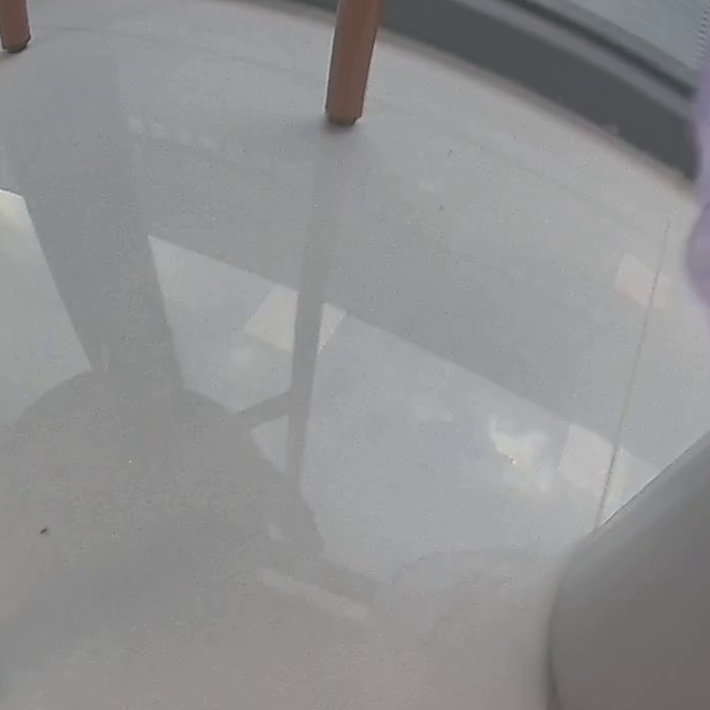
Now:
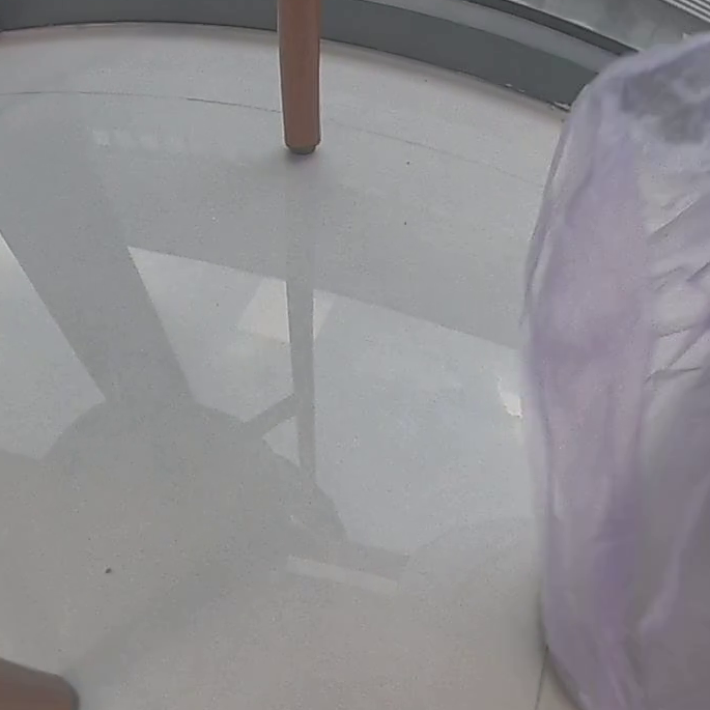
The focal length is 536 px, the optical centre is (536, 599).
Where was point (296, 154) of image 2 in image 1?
[336, 125]
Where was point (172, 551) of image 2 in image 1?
[126, 519]
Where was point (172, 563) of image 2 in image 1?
[124, 532]
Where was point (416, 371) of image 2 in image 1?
[432, 360]
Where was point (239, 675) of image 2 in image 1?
[183, 675]
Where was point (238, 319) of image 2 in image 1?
[245, 278]
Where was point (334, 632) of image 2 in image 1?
[301, 638]
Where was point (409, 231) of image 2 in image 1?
[442, 219]
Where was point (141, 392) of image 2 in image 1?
[124, 338]
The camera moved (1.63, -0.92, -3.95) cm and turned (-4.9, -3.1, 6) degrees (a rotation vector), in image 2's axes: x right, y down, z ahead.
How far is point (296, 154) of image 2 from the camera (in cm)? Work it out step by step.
Match in image 1: (336, 125)
Lens distortion: too large to triangulate
Estimated depth ~ 30.5 cm
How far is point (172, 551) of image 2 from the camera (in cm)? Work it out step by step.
Match in image 1: (126, 519)
Lens distortion: too large to triangulate
Estimated depth ~ 24.3 cm
